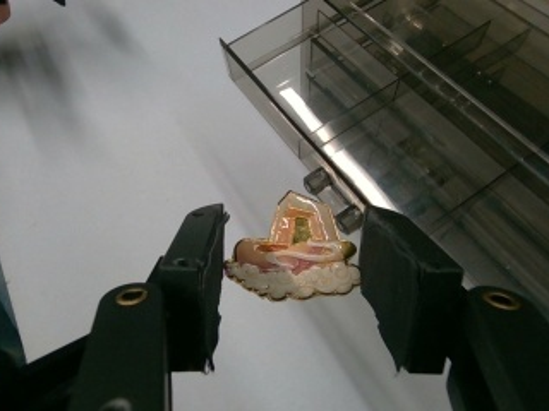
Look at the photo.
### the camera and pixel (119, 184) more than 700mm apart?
no

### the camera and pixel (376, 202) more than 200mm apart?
yes

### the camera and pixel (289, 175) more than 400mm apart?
no

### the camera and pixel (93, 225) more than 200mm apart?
yes

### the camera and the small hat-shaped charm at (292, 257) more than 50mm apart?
yes

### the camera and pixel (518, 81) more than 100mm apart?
yes

